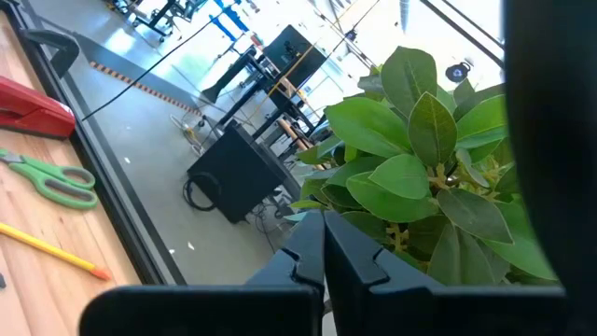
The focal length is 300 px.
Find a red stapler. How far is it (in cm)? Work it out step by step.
Location: (34, 115)
Edge pixels: (30, 133), (39, 92)
Size in the image = √((39 - 30)² + (133 - 92)²) = 42 px
Actual size ≈ 5.9 cm
Distance from the camera = focal length × actual size / size in the image = 300 × 5.9 / 42 = 42.1 cm
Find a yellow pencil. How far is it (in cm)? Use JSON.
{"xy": [98, 271], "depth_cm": 36.0}
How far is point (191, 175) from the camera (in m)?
2.332
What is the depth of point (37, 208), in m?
0.360
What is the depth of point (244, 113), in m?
3.533
